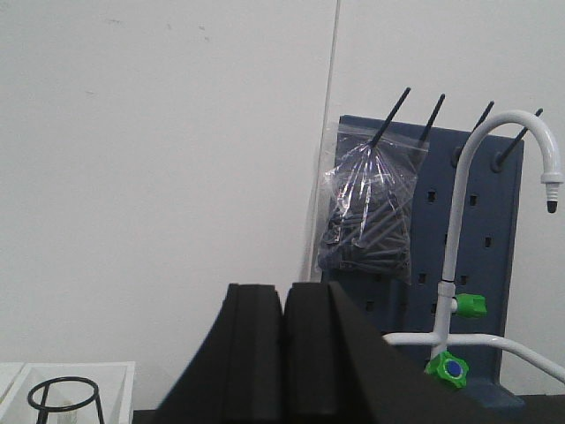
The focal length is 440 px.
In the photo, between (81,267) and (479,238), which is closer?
(81,267)

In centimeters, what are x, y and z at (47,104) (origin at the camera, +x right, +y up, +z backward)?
(-37.1, 15.2, -68.9)

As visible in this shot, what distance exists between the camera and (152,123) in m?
0.73

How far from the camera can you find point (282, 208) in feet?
2.61

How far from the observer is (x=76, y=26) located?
68.9 centimetres

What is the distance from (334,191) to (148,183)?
0.32 metres

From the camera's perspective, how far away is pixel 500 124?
0.63m

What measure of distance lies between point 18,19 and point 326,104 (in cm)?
50.8

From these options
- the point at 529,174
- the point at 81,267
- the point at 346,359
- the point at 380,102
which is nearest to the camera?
the point at 346,359

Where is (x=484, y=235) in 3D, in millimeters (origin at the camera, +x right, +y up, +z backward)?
(396, -68, -871)

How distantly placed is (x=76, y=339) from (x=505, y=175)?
2.759ft

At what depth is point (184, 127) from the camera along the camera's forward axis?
2.438ft

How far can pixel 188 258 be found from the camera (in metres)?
0.76

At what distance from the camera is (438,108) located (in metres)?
0.79

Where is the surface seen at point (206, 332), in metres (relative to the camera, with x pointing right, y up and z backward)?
(-0.138, -0.234, -0.782)

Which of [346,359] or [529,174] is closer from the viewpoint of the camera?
[346,359]

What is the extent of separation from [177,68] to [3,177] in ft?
1.05

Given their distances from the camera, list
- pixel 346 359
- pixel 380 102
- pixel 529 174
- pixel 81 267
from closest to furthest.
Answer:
pixel 346 359, pixel 81 267, pixel 380 102, pixel 529 174

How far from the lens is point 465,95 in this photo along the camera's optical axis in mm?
863

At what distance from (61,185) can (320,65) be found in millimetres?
485

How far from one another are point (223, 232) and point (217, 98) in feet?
0.77

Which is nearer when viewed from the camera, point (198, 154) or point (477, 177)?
point (198, 154)

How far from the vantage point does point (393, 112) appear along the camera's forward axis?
74.4 cm
